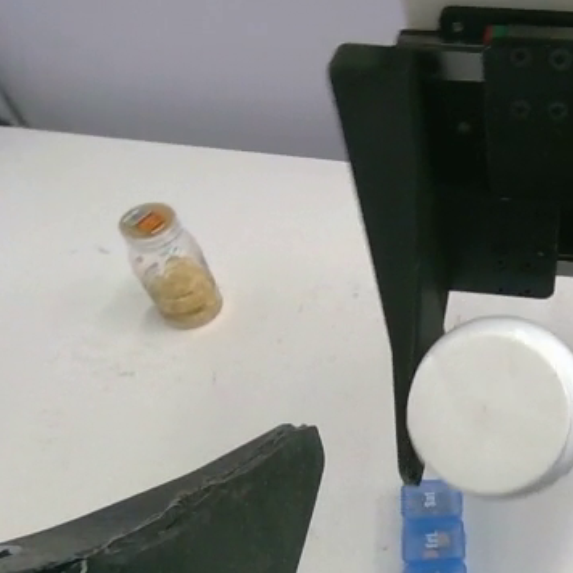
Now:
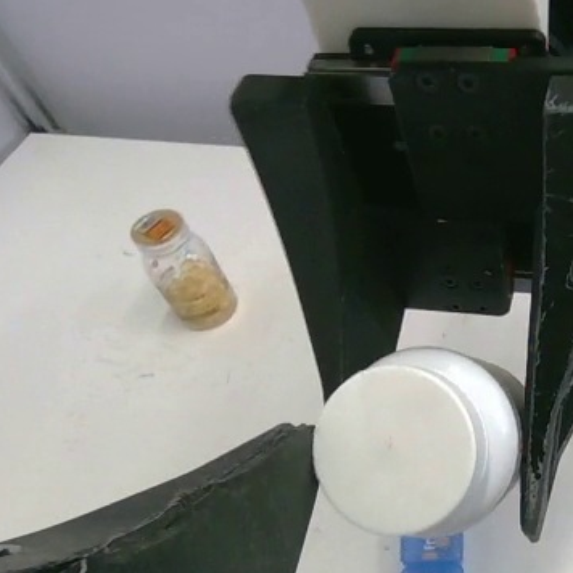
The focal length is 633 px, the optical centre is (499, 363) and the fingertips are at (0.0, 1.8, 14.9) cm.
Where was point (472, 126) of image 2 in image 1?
[555, 102]
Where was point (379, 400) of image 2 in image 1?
[474, 365]
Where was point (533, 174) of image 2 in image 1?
out of view
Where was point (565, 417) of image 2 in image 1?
out of view
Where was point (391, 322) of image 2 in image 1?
[443, 302]
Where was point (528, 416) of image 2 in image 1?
out of view
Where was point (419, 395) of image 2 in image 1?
[513, 359]
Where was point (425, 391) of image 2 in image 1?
[520, 356]
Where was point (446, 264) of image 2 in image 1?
[499, 245]
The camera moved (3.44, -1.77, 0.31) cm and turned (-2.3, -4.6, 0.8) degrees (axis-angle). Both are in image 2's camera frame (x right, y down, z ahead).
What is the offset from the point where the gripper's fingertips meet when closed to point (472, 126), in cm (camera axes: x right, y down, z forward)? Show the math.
Match in image 1: (555, 102)
Lens distortion: small
With the camera's turn undone = (555, 102) rotated by (2.3, 4.6, -0.8) degrees = (604, 68)
Shift in x = 604 - 472 = 132 px
Pixels from centre = 604 - 499 = 105 px
Depth = (focal length · move right - pixels from centre · move ahead) / shift = (633 · 3.44 - 105 · 0.31) / 132 = (2177.52 - 32.55) / 132 = 2144.97 / 132 = 16.2 cm
Right of the camera = (x - centre x) · depth / focal length = (472 - 499) · 16.2 / 633 = -0.7 cm
Down from the camera = (y - centre y) · depth / focal length = (126 - 363) · 16.2 / 633 = -6.1 cm
From the fingertips = (right, down, depth) - fingertips = (-0.7, -6.1, 16.2) - (0.0, 1.8, 14.9) = (-0.7, -7.9, 1.3) cm
Between the fingers? no
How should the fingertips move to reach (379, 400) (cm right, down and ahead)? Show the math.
Match in image 1: (474, 365)
Lens distortion: small
With the camera's turn undone = (474, 365) rotated by (2.3, 4.6, -0.8) degrees = (525, 340)
Shift in x = 525 - 379 = 146 px
Pixels from centre = 525 - 499 = 26 px
Depth = (focal length · move right - pixels from centre · move ahead) / shift = (633 · 3.44 - 26 · 0.31) / 146 = (2177.52 - 8.06) / 146 = 2169.46 / 146 = 14.9 cm
Right of the camera = (x - centre x) · depth / focal length = (379 - 499) · 14.9 / 633 = -2.8 cm
Down from the camera = (y - centre y) · depth / focal length = (400 - 363) · 14.9 / 633 = 0.9 cm
From the fingertips = (right, down, depth) - fingertips = (-2.8, 0.9, 14.9) - (0.0, 1.8, 14.9) = (-2.8, -0.9, 0.0) cm
Between the fingers? maybe
